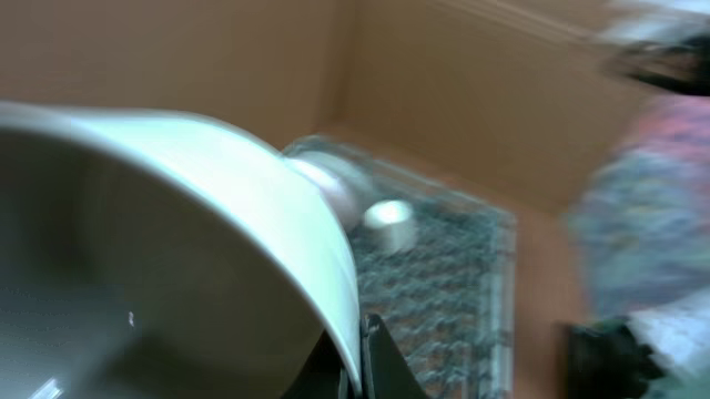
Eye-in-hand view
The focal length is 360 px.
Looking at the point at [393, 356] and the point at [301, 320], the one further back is the point at [301, 320].
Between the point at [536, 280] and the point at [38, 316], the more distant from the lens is the point at [536, 280].
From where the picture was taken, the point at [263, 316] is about 4.8 inches away.
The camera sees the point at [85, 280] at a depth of 4.6 inches.
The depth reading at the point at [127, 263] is 4.7 inches.
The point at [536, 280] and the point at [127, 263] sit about 27.0 inches from each other.
